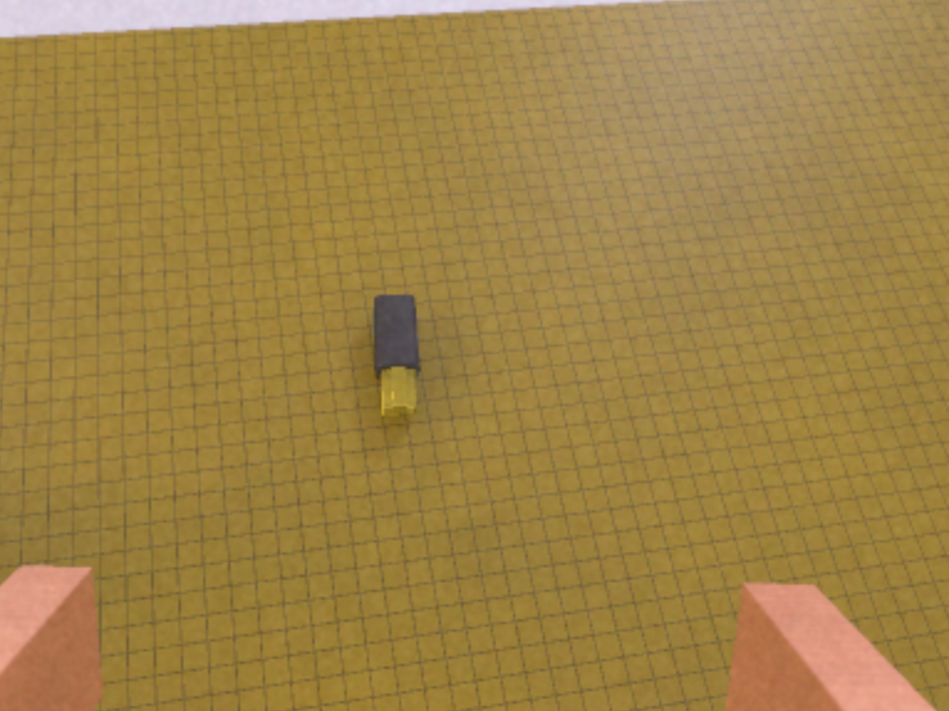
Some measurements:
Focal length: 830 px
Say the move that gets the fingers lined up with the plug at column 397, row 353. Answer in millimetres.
Translate 8 mm to the left and 4 mm up.
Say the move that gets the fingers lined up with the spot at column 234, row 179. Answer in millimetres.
Translate 75 mm to the left and 62 mm up.
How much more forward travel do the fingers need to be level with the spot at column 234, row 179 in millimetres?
Still 239 mm.
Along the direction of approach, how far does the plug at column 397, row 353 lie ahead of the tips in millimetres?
181 mm forward.
